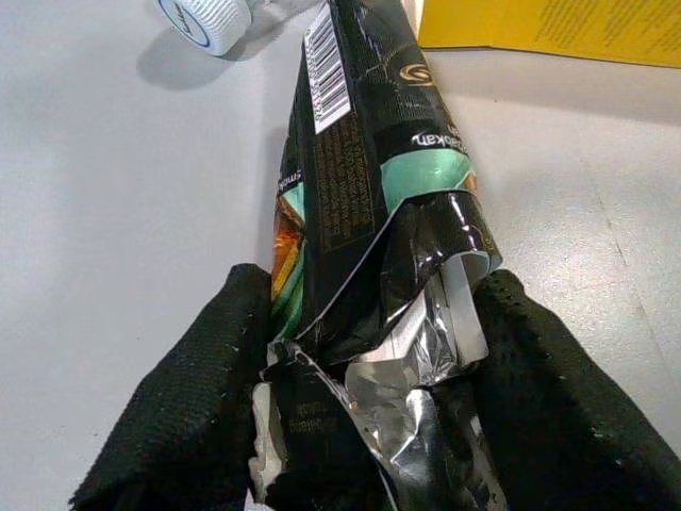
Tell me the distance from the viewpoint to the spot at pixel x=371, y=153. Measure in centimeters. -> around 9.4 cm
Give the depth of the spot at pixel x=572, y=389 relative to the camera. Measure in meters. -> around 0.063 m
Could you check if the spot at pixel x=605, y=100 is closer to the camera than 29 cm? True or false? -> true
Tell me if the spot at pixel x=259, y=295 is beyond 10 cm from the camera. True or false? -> false
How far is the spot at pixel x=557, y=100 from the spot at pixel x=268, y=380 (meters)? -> around 0.127 m
